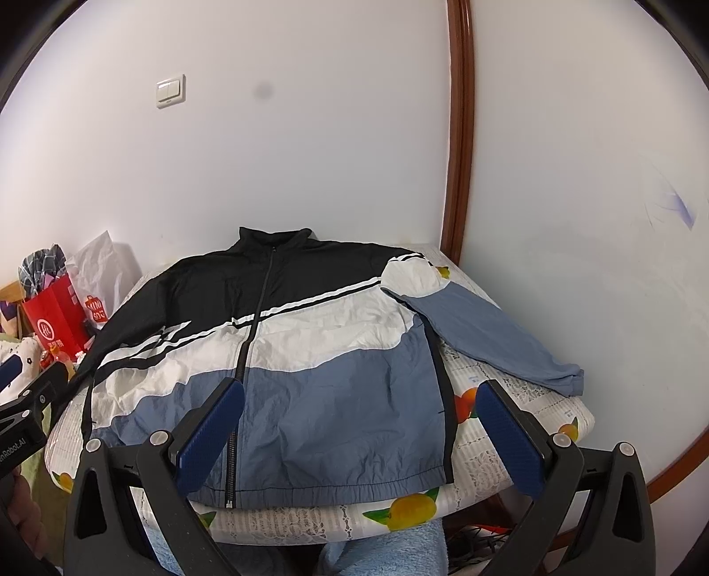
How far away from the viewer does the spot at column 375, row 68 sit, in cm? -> 53.9 cm
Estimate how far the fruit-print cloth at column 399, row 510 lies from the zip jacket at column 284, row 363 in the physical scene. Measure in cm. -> 26.2 cm
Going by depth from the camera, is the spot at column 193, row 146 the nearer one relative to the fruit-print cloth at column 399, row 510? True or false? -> False
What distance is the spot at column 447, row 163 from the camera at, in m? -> 0.725 m
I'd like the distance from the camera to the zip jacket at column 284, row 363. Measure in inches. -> 15.5 in
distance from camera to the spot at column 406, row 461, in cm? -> 26.0 cm
